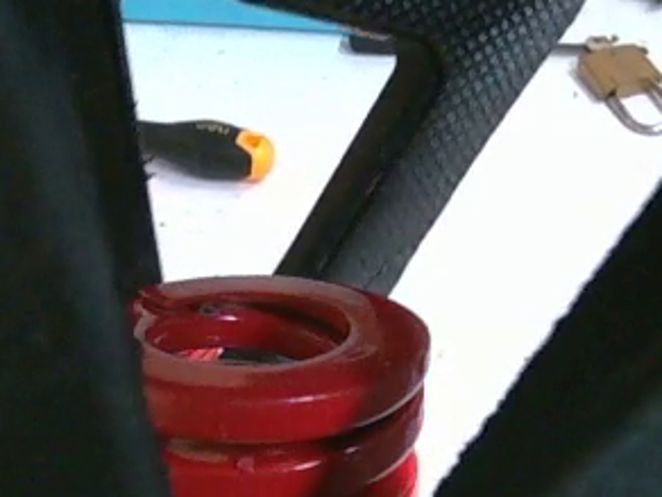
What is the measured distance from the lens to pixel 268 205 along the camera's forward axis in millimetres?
482

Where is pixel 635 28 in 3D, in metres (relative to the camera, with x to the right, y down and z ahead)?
(0.188, -0.136, 0.572)

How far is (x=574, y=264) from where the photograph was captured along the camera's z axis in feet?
1.473

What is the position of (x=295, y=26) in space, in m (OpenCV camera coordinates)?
(-0.024, -0.144, 0.580)

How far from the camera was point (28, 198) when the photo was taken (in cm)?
3.8

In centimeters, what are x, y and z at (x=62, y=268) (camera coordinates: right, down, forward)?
(-1.2, 0.1, 4.0)

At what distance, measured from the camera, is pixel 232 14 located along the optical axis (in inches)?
22.93

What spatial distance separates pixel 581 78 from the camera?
1.785 feet

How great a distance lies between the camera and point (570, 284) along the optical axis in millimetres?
441

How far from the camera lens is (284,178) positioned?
495 mm

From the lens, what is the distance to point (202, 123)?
48.5 centimetres

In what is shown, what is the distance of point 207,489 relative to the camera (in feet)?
0.245
